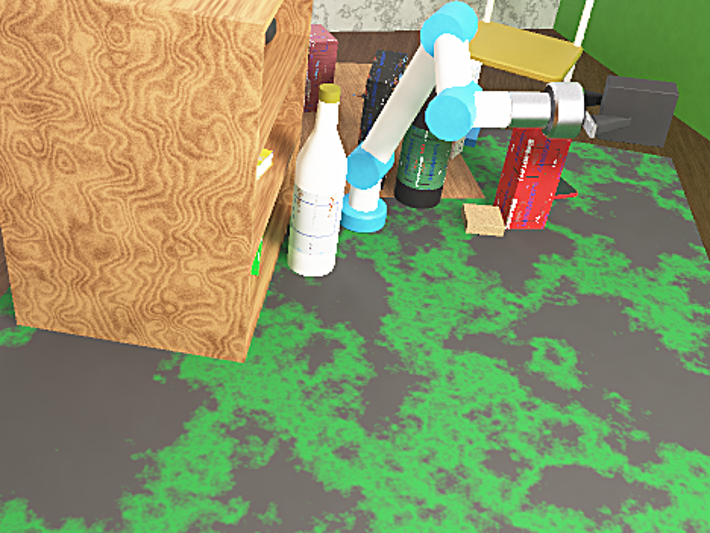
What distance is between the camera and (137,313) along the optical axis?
41.81 inches

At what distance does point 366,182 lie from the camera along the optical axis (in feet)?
4.36

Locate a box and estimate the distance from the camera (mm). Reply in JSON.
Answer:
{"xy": [530, 178], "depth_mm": 1397}

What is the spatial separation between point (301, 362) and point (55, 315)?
33.8cm

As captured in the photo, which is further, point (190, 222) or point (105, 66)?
point (190, 222)

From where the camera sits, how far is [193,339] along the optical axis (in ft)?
3.54

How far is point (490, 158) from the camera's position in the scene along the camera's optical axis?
1.67m

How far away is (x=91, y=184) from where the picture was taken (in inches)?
37.49

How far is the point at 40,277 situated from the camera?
1.04 meters

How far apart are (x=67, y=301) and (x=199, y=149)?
12.32 inches

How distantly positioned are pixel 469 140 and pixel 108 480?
106.8 cm

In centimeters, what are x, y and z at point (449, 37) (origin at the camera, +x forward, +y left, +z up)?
(114.5, -13.4, 32.4)

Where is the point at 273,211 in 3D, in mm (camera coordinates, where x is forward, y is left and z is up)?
(1383, 139, 94)

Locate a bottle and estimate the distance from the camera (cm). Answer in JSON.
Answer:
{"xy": [319, 192], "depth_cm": 117.8}

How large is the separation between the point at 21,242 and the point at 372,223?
0.58 m

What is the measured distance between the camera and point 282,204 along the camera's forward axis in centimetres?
140.6

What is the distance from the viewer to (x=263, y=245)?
129.9 cm
